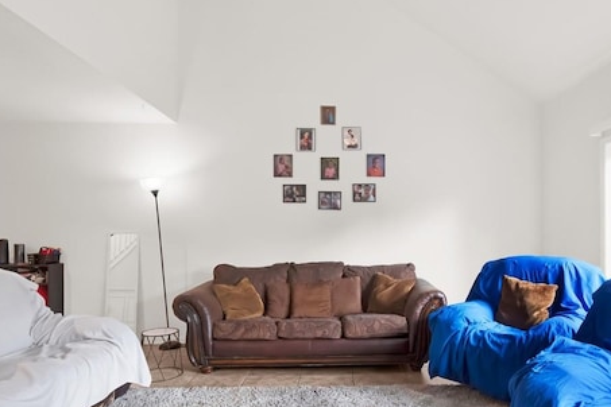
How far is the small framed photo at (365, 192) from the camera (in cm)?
516.0
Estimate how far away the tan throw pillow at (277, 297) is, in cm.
445.7
